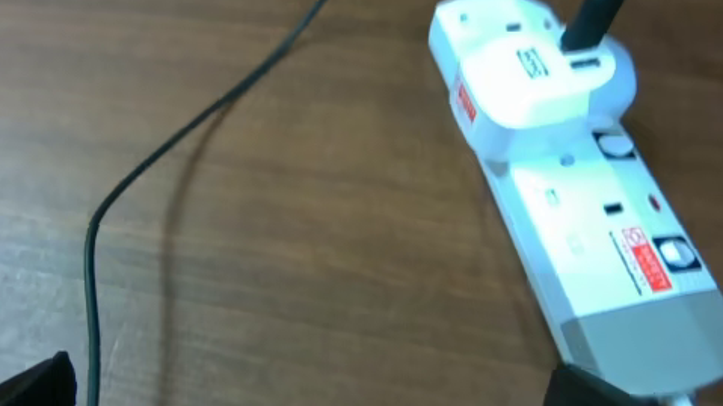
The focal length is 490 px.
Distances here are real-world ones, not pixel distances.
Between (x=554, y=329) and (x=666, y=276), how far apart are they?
1.81 inches

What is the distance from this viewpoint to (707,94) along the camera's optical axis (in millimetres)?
281

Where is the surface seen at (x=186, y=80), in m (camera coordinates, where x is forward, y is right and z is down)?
(0.269, -0.099, -0.069)

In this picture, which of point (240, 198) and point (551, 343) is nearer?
point (551, 343)

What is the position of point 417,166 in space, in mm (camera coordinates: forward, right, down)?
(250, 27, -18)

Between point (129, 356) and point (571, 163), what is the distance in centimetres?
20.8

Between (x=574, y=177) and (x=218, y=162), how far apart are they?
6.55 inches

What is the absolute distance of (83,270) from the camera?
0.702 feet

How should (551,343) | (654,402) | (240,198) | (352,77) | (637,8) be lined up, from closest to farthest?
(654,402)
(551,343)
(240,198)
(352,77)
(637,8)

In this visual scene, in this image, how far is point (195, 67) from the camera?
274 mm

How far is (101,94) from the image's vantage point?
0.26 metres

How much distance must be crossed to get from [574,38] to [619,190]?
67 mm

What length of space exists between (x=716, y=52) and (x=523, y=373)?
0.731 feet

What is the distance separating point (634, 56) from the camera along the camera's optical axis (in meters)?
0.29

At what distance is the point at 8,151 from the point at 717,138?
369 millimetres

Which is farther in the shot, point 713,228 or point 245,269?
point 713,228

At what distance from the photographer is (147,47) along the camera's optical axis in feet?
0.92

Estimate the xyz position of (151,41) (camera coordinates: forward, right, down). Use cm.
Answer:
(28.2, -12.6, -9.7)

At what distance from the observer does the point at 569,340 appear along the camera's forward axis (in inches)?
7.92

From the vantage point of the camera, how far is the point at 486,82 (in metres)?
0.21

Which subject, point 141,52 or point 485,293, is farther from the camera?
point 141,52

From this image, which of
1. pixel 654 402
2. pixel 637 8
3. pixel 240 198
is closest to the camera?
pixel 654 402

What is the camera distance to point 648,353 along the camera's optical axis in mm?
189
